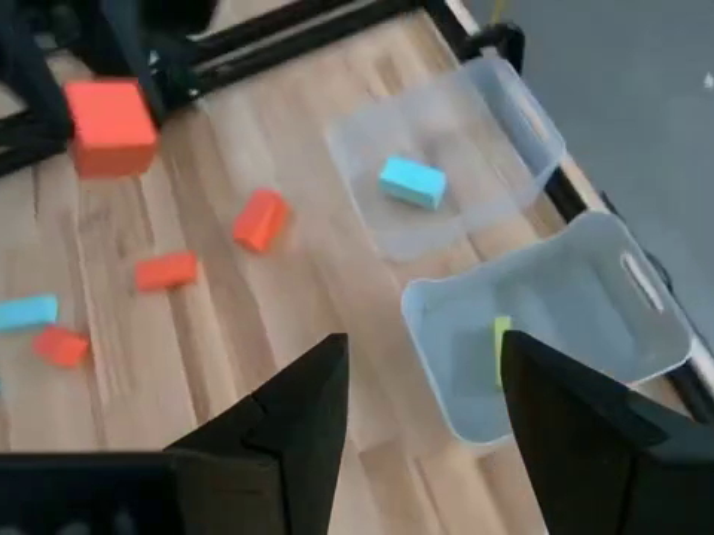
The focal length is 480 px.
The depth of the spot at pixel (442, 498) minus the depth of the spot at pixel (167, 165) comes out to -19 centimeters.
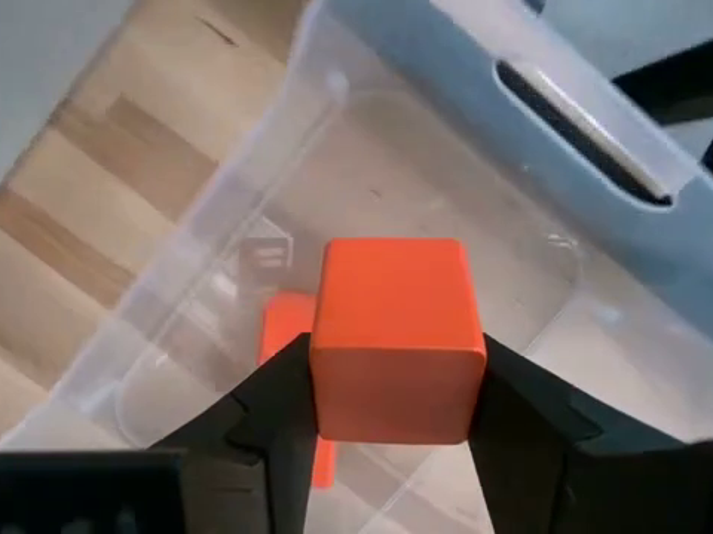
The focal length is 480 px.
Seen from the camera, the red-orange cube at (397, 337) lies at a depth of 8 centimeters.
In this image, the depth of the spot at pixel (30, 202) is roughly 18 centimeters.
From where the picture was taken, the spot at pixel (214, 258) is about 19 centimeters away.
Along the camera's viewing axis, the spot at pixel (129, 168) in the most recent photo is 18 centimeters out.
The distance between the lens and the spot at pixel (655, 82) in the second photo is 19 centimeters.
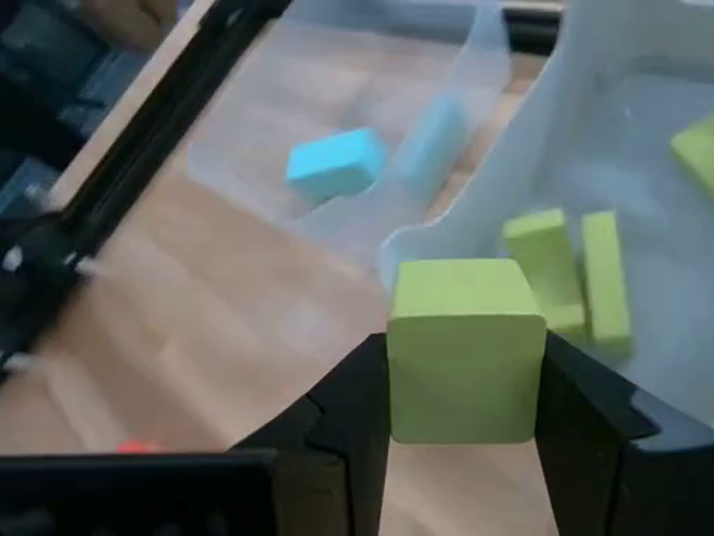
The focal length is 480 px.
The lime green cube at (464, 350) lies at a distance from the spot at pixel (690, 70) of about 24 centimeters.
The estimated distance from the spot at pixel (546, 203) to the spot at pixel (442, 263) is 17 centimeters.
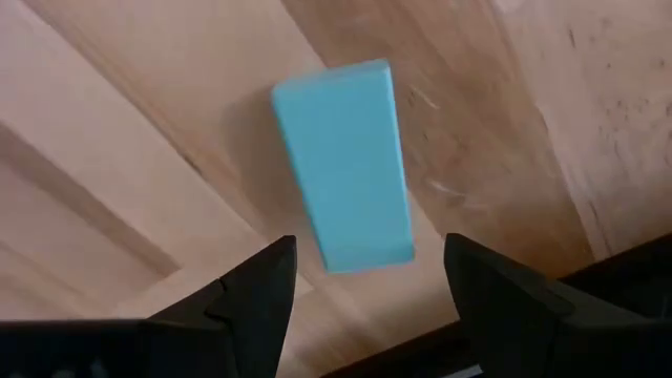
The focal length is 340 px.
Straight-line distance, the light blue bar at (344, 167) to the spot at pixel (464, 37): 5 centimeters.
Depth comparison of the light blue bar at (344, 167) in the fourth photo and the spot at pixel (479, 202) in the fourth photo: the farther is the spot at pixel (479, 202) in the fourth photo.
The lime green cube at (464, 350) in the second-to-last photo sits 9 centimeters from the camera.
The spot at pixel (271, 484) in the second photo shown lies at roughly 6 centimeters from the camera.
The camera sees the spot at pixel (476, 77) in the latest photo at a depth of 10 centimeters.
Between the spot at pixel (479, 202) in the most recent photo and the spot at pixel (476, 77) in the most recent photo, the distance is 4 centimeters.
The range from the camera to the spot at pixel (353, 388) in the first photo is 45 centimeters.
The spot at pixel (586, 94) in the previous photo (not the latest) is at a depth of 26 centimeters.
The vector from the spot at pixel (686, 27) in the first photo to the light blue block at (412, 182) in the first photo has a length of 175 centimeters.
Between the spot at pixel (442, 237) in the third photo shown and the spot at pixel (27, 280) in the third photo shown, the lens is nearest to the spot at pixel (442, 237) in the third photo shown.
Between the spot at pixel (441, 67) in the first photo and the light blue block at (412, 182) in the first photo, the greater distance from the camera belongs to the spot at pixel (441, 67) in the first photo.
